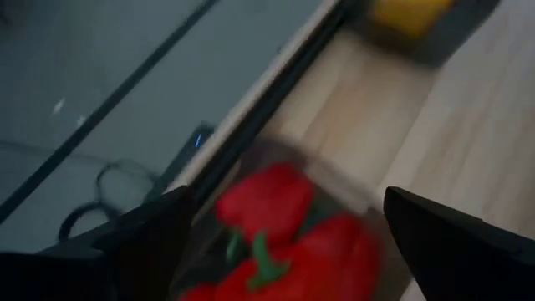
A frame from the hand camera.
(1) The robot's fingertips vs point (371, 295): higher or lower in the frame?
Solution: higher
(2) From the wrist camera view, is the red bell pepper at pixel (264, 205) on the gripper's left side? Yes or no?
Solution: yes
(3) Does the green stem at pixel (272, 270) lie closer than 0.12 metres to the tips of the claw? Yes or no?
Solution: yes
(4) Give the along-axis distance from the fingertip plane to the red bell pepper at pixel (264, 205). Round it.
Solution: 7 centimetres
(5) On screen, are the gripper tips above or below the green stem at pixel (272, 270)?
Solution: above
